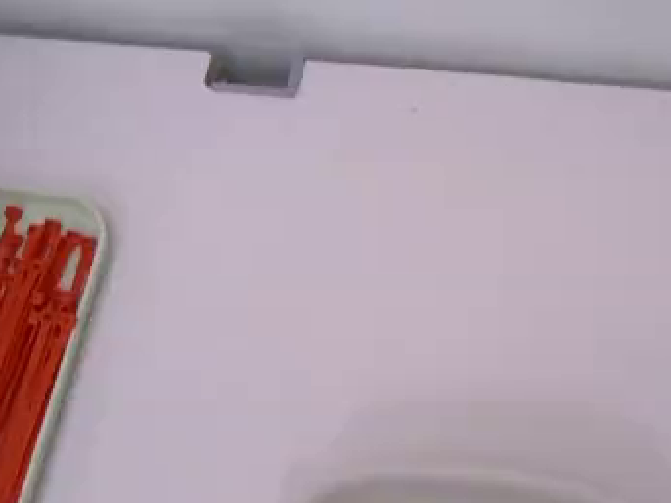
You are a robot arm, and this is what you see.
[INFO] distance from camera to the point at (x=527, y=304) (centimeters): 45
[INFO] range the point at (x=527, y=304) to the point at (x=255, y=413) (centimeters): 17
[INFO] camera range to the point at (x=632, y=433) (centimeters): 40
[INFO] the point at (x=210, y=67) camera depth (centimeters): 56
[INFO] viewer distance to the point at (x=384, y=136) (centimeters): 51
